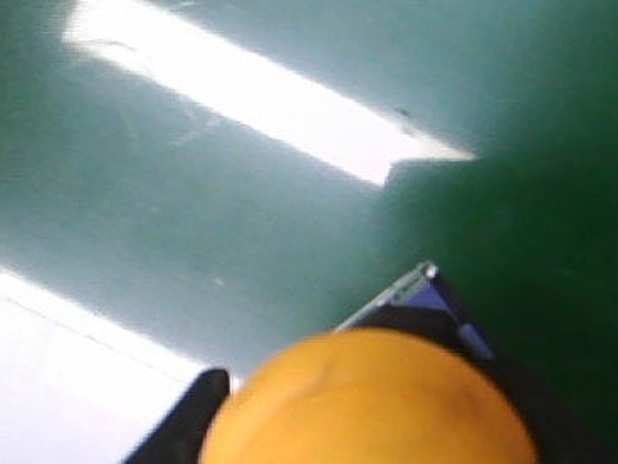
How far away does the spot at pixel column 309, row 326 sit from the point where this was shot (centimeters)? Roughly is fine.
Approximately 22 centimeters
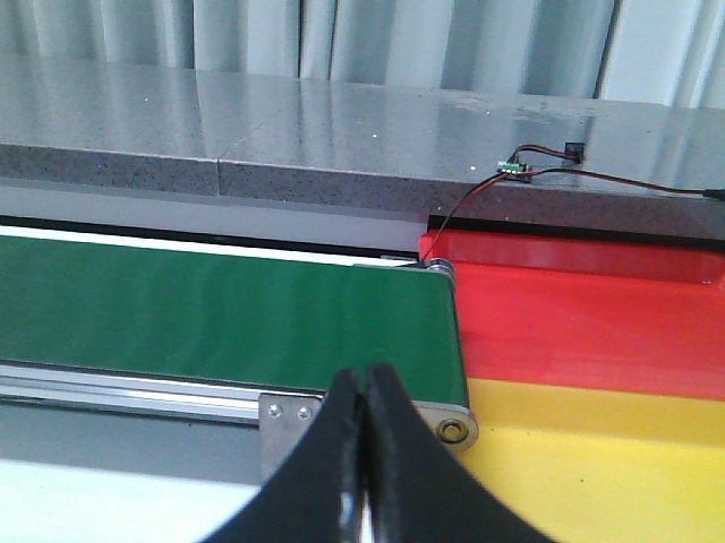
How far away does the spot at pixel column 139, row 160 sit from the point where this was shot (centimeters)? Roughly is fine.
Approximately 58 centimeters
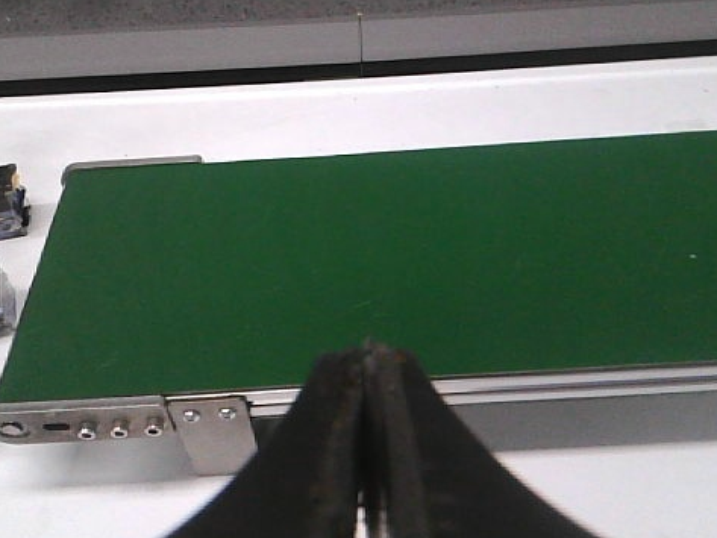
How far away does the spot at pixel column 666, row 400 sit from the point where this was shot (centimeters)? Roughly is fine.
Approximately 39 centimeters
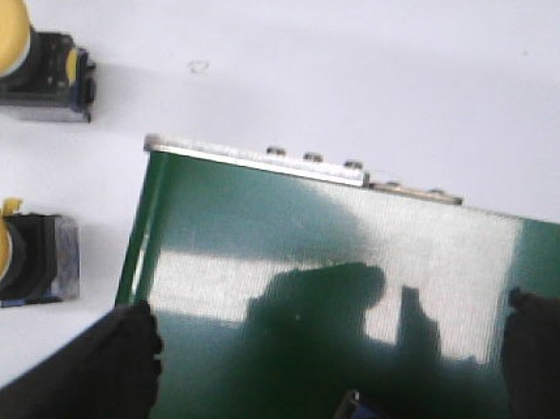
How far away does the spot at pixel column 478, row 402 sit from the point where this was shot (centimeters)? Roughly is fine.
Approximately 21 centimeters
